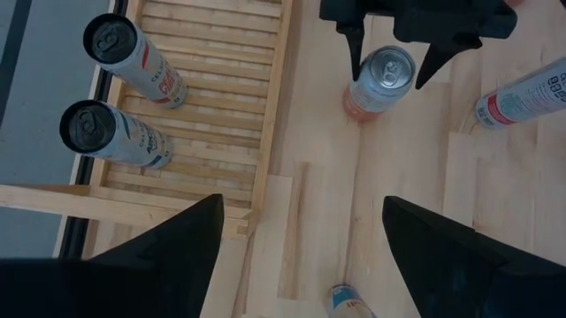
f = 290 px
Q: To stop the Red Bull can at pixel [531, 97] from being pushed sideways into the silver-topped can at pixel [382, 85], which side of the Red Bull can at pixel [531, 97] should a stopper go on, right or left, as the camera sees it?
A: left
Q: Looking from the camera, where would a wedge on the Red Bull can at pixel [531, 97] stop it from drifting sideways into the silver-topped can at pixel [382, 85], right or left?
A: left
